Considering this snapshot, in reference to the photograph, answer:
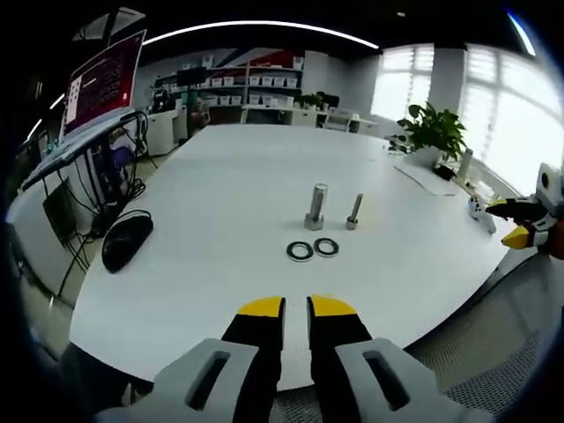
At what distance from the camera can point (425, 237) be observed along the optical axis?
0.968 feet

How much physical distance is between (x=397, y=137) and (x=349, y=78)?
498.2 cm

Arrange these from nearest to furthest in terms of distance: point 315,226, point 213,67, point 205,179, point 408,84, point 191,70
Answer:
1. point 315,226
2. point 205,179
3. point 408,84
4. point 191,70
5. point 213,67

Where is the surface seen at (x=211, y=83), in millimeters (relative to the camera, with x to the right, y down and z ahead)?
(-2278, -3679, 3929)

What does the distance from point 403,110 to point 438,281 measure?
138.56 inches

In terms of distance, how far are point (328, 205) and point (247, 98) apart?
17.449ft

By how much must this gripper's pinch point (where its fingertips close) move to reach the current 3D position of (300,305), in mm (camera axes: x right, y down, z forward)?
(10, 46, 56)

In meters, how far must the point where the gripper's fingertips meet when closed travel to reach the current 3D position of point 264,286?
0.082

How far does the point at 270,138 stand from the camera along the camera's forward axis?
0.732 m

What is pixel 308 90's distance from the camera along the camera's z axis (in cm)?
442.8

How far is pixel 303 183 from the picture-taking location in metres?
0.411

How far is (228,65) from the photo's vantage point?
3760 millimetres

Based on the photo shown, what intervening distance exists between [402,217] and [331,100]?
12.550 ft

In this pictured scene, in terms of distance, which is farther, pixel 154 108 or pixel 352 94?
pixel 352 94

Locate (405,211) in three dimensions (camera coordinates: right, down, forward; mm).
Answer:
(256, -7, 369)

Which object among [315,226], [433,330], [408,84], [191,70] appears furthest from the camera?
[191,70]

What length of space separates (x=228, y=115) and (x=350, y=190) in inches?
203.88

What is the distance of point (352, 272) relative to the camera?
0.222 meters

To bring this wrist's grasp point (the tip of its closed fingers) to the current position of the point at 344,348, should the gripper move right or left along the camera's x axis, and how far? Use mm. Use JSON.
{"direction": "right", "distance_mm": 22}

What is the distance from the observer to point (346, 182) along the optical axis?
0.443 m

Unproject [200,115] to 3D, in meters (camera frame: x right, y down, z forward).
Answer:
(-2.085, -2.235, 3.405)

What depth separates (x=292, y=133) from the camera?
87.4cm

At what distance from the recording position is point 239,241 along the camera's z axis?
24.8 cm

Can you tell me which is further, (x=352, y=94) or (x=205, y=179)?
(x=352, y=94)

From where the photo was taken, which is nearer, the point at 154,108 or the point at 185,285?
the point at 185,285

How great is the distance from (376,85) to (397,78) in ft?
2.370

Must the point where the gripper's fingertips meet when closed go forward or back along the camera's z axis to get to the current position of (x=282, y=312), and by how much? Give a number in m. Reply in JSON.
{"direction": "back", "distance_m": 0.041}
